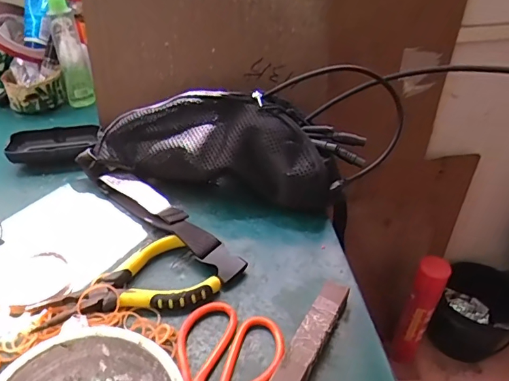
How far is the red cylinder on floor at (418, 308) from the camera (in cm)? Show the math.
Edges: (439, 256), (401, 362)
True size across the line of sight: about 26.9 cm
Size in the image = sqrt((439 - 401)^2 + (362 - 256)^2) = 113 px
Focal length: about 440 px
Distance = focal length * true size / size in the image = 440 * 26.9 / 113 = 104.7 cm
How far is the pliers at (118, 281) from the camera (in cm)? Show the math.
Edges: (32, 309), (223, 281)
True size across the line of sight: about 16.6 cm
Size in the image = sqrt((223 - 32)^2 + (309 - 281)^2) = 193 px
Distance = focal length * true size / size in the image = 440 * 16.6 / 193 = 37.8 cm
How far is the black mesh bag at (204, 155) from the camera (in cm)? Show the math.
Edges: (78, 157), (345, 227)
True size across the line of sight: about 29.8 cm
Size in the image = sqrt((345 - 78)^2 + (227 - 157)^2) = 276 px
Distance = focal length * true size / size in the image = 440 * 29.8 / 276 = 47.5 cm
